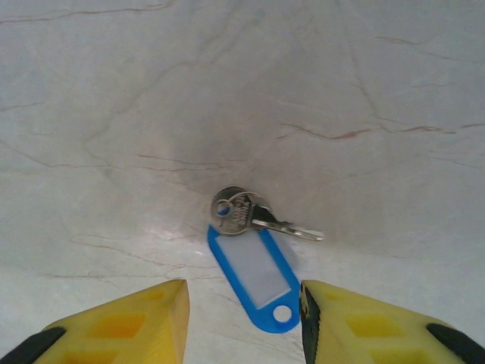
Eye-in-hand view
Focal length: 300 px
### How far would I have to move to get from the surface at (335,307) to the silver key at pixel (241,213) in a straight line? Reply in plain English.
Roughly 4.8cm.

### Between the silver key at pixel (241,213) and the surface at (335,307), which is further from where the shot was taken? Reply in plain English.
The silver key at pixel (241,213) is deeper.

### I'd like the distance from the camera to the surface at (41,202). Reply in plain English.
The camera is 11.9cm from the surface at (41,202).

### How far does the surface at (326,231) lie from the point of view of this shot? Reply in plain English.
About 11.2cm from the camera.

### Is the camera more than 20cm away from the surface at (141,196)? Write 1 for yes and 0 for no.
0

### What's the spatial distance between the surface at (269,181) and the surface at (199,237)? Reply in plain English.
roughly 3.5cm

### Tell me if the surface at (199,237) is nearer to the camera than 30cm. Write 1 for yes and 0 for no.
1

### Which one is deeper in the image, the surface at (154,351) or the surface at (269,181)? Reply in plain English.
The surface at (269,181) sits farther back.

